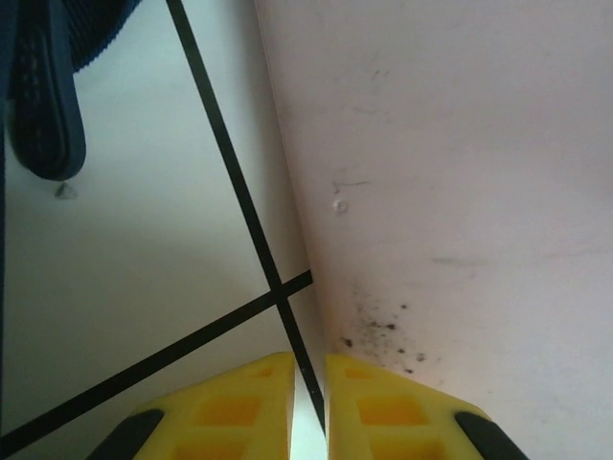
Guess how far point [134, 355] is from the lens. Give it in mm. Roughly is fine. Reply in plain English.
Along the camera's viewing axis, point [134, 355] is 84 millimeters out.

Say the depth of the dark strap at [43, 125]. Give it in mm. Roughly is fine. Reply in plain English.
Looking through the camera, the dark strap at [43, 125] is about 74 millimeters away.

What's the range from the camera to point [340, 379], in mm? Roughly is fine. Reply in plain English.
From the lens, point [340, 379] is about 76 millimeters away.

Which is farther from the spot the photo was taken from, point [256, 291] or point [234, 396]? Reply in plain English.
Depth comparison of point [256, 291] and point [234, 396]: the farther is point [256, 291].

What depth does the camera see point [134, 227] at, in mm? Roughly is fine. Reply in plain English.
In this image, the depth of point [134, 227] is roughly 85 millimeters.

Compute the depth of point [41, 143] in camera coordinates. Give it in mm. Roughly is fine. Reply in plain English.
Point [41, 143] lies at roughly 74 millimeters from the camera.

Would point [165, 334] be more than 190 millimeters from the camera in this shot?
No

